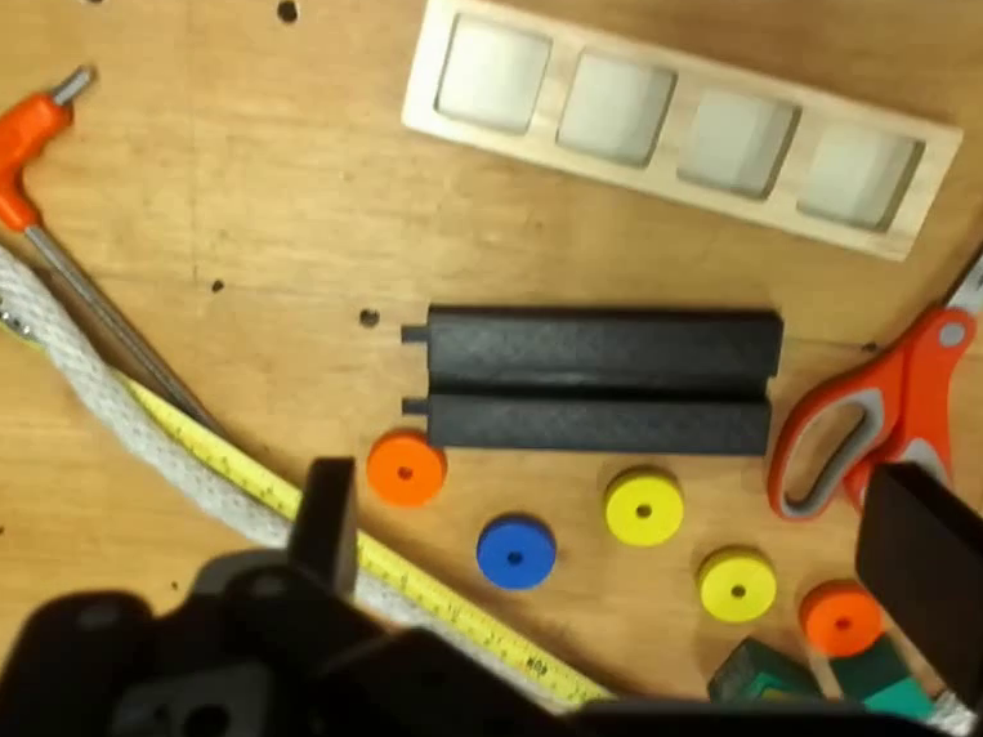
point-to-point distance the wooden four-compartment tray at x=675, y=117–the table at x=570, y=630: 25.8 centimetres
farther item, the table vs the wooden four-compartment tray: the table
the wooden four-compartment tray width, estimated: 5.6 centimetres
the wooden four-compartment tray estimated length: 22.1 centimetres
